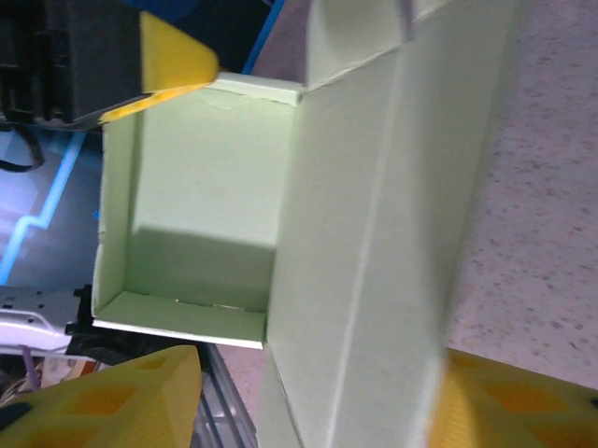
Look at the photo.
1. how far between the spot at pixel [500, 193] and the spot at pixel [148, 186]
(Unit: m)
0.226 metres
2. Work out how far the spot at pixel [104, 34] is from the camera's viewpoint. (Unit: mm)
155 millimetres
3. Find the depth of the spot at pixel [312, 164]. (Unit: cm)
16.5 centimetres
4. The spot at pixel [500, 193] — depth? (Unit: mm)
242 millimetres
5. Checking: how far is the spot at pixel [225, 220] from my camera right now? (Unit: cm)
22.7 centimetres
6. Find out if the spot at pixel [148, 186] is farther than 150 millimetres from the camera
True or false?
True
